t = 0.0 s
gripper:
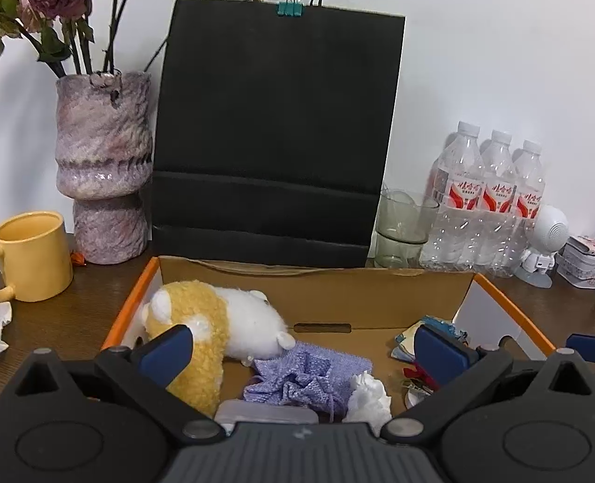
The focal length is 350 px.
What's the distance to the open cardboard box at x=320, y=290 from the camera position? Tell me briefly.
Maybe 13.0 in.

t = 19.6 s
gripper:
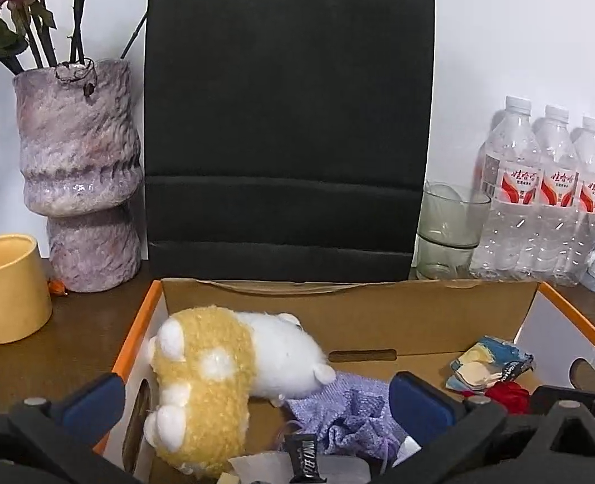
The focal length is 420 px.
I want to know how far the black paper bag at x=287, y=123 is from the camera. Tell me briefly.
Around 13.9 in.

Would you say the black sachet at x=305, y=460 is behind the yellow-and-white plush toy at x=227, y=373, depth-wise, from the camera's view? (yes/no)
no

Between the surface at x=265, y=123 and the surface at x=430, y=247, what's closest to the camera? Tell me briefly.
Looks like the surface at x=265, y=123.

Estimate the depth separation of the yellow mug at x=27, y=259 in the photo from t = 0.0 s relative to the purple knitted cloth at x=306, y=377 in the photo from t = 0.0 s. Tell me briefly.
Just about 3.6 in.

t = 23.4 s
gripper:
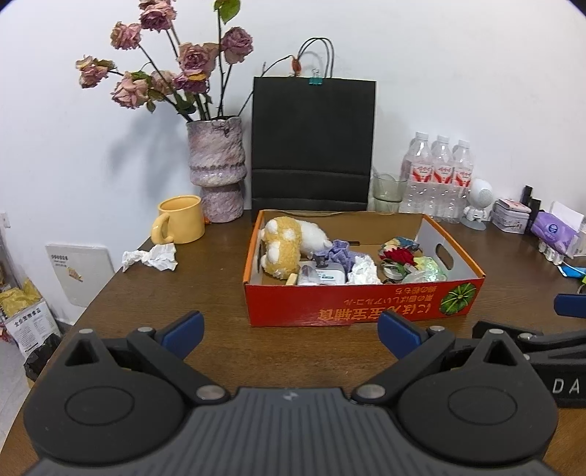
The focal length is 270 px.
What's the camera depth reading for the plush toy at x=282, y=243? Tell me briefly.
I'd estimate 16.7 in.

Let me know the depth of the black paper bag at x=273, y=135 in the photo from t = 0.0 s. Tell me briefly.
It's about 14.0 in away.

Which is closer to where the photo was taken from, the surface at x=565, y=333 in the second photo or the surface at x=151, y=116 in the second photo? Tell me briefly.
The surface at x=565, y=333 in the second photo is nearer.

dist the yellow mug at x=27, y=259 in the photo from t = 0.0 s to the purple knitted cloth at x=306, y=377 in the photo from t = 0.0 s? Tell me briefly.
Looks like 12.4 in.

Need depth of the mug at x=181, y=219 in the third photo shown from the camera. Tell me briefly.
20.4 in.

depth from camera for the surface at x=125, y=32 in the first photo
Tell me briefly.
About 15.2 in from the camera.

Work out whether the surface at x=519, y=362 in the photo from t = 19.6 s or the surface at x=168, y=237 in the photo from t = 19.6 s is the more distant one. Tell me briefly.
Farther: the surface at x=168, y=237 in the photo from t = 19.6 s

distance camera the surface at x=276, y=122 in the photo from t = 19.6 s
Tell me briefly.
About 13.9 in from the camera.

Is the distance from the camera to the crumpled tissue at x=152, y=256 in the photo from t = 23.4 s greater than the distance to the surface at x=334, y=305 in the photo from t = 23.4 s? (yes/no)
yes

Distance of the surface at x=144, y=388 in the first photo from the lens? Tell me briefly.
About 2.9 in from the camera.

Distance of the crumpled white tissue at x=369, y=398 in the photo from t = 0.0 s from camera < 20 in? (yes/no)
yes

